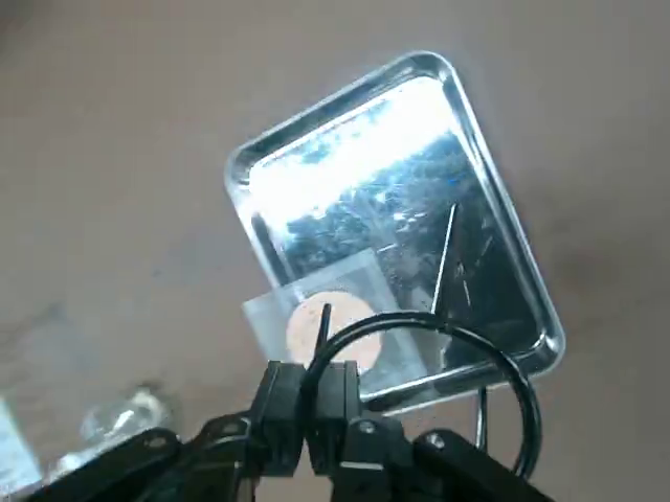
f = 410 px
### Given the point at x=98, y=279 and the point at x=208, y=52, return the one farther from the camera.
The point at x=98, y=279.

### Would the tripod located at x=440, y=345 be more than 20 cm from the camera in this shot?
Yes.

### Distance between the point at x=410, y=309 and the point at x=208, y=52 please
28.7 cm.

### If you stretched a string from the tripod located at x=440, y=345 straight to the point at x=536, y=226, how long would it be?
12.4 cm.

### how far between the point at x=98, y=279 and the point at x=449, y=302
36.9 cm.

